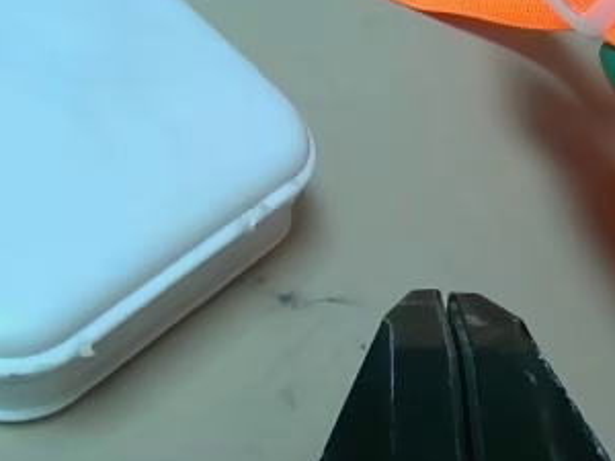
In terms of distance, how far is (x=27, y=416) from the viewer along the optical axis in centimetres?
15.0

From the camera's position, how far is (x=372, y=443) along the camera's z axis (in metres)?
0.089

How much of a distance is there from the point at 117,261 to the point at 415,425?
75mm

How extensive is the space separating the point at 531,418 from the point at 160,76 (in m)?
0.110

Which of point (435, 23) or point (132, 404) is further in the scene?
point (435, 23)

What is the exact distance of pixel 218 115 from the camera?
0.167 metres

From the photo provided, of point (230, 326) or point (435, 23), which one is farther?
point (435, 23)

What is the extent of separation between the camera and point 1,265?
0.451 ft

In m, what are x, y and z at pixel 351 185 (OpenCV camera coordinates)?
(0.012, -0.011, 0.206)

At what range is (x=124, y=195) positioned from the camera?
152mm

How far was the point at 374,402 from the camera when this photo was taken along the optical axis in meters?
0.094

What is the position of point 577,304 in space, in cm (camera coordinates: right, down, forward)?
(7.1, 1.9, 20.7)

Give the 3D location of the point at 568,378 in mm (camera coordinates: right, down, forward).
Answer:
(65, 37, 194)

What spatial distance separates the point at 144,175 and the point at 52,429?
5.1 cm

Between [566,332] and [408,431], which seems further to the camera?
[566,332]

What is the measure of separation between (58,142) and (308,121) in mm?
77

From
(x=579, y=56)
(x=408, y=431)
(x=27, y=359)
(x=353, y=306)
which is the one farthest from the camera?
(x=579, y=56)

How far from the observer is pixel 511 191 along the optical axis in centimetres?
22.2

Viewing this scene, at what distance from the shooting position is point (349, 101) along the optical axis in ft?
0.725

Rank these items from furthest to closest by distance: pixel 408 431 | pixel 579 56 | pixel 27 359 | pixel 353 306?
1. pixel 579 56
2. pixel 353 306
3. pixel 27 359
4. pixel 408 431

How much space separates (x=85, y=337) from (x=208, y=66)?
0.064 metres

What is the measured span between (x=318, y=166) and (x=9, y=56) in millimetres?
77

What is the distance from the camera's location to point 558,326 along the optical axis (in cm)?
20.2
